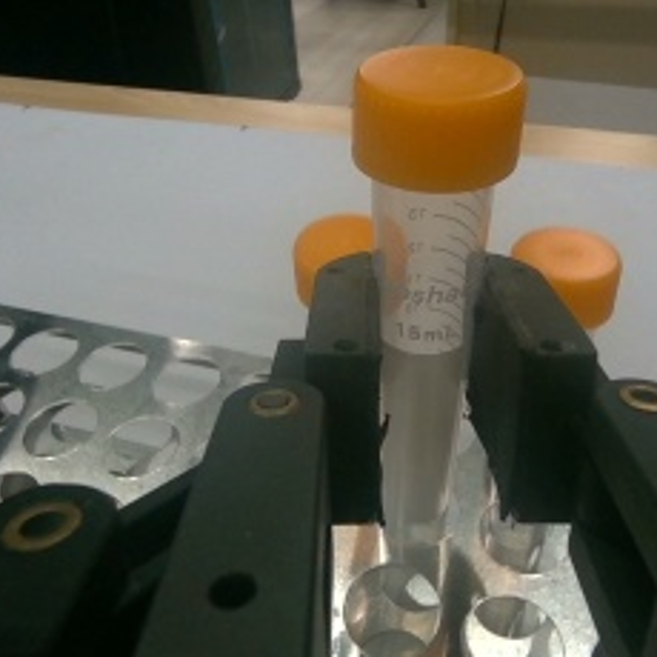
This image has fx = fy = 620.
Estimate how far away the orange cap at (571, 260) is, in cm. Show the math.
Actual span ≈ 2.0 cm
Edges: (541, 230), (612, 300)
Span in pixels = √((612 − 541)² + (300 − 230)²) = 100 px
Distance = focal length × actual span / span in pixels = 620 × 2.0 / 100 = 12.4 cm
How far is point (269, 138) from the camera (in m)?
0.456
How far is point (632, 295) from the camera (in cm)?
31.1
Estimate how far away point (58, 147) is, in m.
0.453
